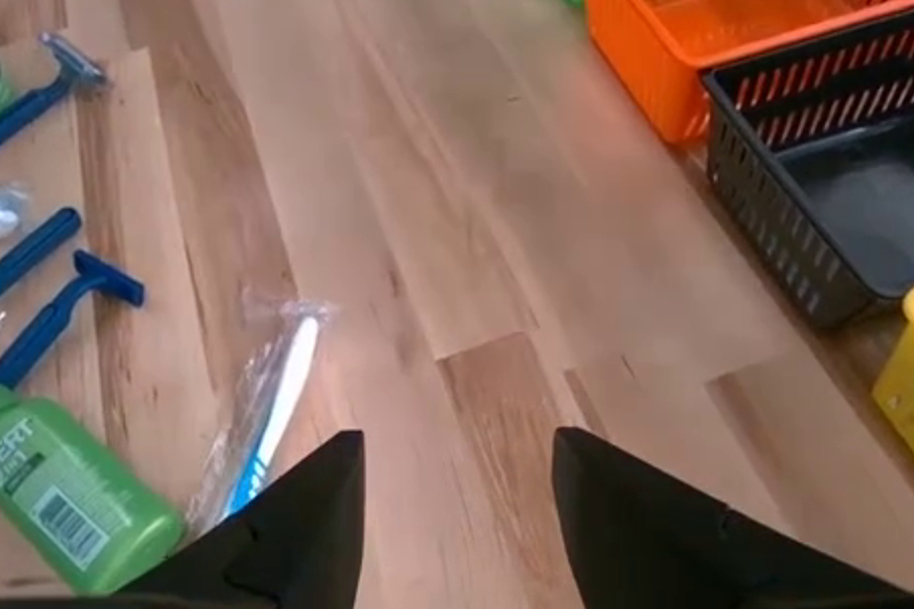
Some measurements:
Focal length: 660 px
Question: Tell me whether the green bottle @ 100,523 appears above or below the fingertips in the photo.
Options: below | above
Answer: below

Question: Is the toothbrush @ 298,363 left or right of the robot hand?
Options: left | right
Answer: left

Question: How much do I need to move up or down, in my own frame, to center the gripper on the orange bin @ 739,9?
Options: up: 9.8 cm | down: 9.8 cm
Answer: up: 9.8 cm

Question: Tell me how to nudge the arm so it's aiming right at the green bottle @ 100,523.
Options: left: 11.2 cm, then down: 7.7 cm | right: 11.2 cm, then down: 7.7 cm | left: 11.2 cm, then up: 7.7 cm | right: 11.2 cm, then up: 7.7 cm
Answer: left: 11.2 cm, then down: 7.7 cm

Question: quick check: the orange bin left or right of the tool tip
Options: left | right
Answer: right

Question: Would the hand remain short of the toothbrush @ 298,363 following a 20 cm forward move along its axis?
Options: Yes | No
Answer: No

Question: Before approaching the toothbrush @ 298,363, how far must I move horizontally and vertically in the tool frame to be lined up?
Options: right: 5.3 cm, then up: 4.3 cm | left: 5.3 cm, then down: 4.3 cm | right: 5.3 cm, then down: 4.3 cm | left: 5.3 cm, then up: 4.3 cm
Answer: left: 5.3 cm, then down: 4.3 cm

